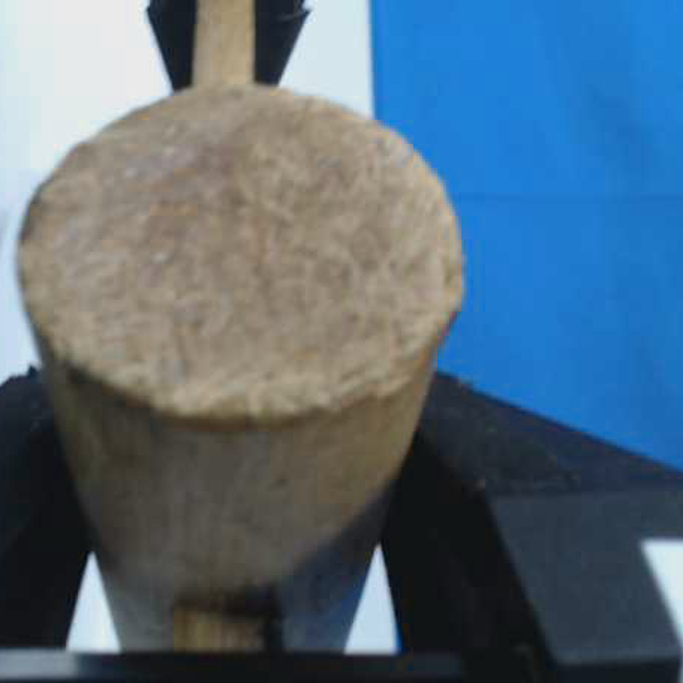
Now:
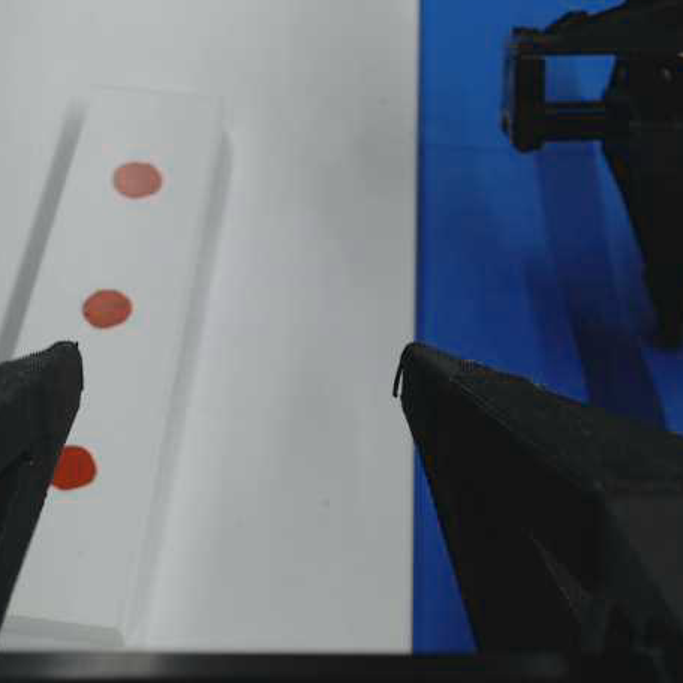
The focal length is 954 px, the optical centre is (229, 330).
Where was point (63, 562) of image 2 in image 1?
out of view
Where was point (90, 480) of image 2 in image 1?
hidden
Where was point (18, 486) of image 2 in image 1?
on the gripper
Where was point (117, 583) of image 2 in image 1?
out of view
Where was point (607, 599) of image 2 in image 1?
on the gripper
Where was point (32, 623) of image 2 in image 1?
out of view
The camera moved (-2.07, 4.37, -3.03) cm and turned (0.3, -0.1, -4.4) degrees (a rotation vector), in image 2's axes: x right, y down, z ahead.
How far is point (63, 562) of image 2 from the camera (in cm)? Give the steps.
Match in image 1: out of view, so can't triangulate
Depth by eye ~ 28.8 cm
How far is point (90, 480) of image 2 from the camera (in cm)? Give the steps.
Match in image 1: hidden, so can't triangulate
Depth by eye ~ 30.3 cm
